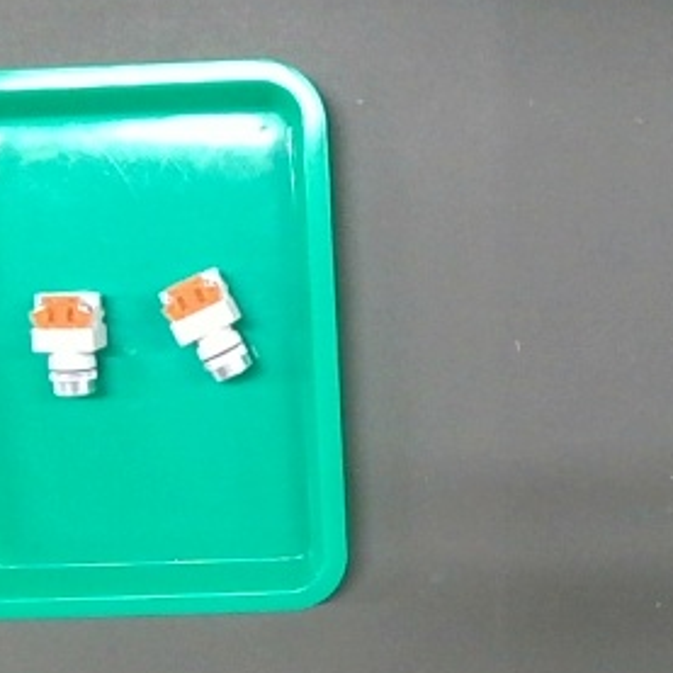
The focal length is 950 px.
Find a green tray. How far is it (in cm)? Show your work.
Position in the image: (176, 489)
Opposite edges: (98, 69), (122, 612)
Size in the image = sqrt((122 - 98)**2 + (612 - 69)**2) = 544 px
Actual size ~ 33.1 cm
Depth = focal length * actual size / size in the image = 950 * 33.1 / 544 = 57.8 cm
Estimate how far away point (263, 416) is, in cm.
59.9
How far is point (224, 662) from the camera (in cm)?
63.1
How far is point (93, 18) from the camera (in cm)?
55.5
